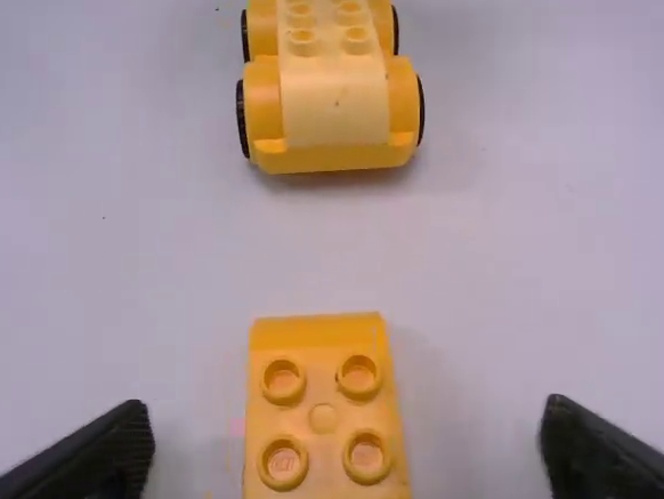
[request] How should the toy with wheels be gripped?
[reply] By its sides, so it can't roll
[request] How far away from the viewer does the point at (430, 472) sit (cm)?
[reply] 10.2 cm
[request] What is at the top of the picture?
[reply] A yellow toy vehicle with studs
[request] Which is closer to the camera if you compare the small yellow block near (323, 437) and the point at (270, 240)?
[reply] The small yellow block near (323, 437)
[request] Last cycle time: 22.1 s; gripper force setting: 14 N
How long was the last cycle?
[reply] 22.1 s
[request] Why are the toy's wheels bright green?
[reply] They aren't green; the wheels are black.
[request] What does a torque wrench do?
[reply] It tightens a bolt or nut to a set torque.
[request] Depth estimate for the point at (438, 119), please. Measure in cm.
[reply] 17.8 cm
